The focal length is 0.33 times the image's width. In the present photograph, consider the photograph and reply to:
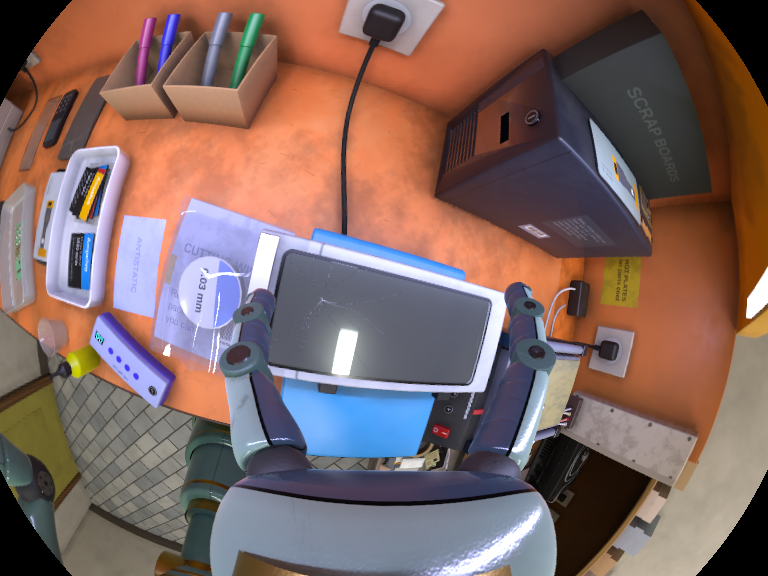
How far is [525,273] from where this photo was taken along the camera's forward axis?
0.362 metres

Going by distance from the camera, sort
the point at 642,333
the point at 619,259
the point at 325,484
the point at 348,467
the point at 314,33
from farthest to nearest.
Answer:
1. the point at 348,467
2. the point at 619,259
3. the point at 642,333
4. the point at 314,33
5. the point at 325,484

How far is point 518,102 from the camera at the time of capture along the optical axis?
16.2 centimetres

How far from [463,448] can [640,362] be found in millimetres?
357

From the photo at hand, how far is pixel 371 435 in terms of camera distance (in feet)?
0.699

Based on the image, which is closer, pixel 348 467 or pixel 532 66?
pixel 532 66

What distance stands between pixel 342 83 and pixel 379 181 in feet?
0.499

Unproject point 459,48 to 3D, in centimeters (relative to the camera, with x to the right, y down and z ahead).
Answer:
(7.9, -25.2, 17.7)

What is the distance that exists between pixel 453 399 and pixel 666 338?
39.5 cm

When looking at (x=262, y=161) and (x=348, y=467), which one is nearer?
(x=262, y=161)

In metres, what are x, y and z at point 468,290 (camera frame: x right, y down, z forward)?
(0.062, 0.002, 0.180)

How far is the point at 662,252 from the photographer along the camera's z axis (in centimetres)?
25.5

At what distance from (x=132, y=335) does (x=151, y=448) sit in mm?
1528

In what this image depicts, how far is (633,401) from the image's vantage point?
0.259 meters

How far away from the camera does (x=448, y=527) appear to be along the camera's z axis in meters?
0.019

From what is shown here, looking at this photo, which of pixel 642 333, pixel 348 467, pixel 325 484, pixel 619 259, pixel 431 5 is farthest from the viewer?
pixel 348 467

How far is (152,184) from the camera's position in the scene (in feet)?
0.629

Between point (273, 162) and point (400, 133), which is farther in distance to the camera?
point (400, 133)

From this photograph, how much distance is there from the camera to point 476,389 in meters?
0.190

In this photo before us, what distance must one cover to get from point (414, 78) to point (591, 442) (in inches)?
24.54

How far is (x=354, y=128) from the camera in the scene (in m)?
0.266

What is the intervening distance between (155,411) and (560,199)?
171.9 centimetres

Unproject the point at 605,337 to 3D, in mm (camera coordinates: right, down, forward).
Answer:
(415, 93, 347)
